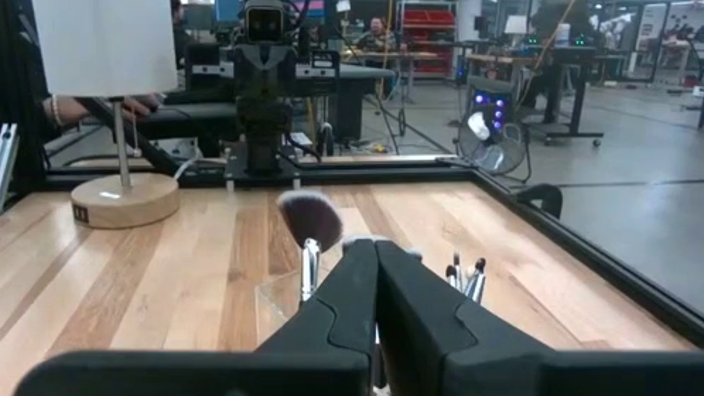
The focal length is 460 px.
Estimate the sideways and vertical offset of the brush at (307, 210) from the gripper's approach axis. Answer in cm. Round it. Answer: Move the gripper 3cm to the left and 9cm down.
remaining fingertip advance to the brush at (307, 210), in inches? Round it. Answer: Roughly 9in ahead of the tips.
